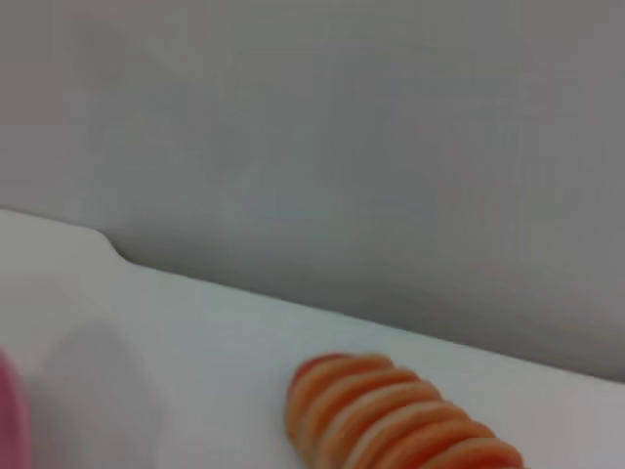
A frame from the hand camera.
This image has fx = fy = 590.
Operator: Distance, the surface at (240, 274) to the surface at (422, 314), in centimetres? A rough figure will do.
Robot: Around 12 centimetres, point to point.
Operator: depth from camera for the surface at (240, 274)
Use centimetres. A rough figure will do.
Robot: Depth: 39 centimetres.
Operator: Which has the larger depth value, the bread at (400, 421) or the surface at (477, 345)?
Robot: Farther: the surface at (477, 345)
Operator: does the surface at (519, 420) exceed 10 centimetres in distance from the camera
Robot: yep
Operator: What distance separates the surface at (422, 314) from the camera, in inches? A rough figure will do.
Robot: It's 14 inches away.
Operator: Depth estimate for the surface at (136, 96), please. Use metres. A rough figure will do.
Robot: Somewhere near 0.33 metres.
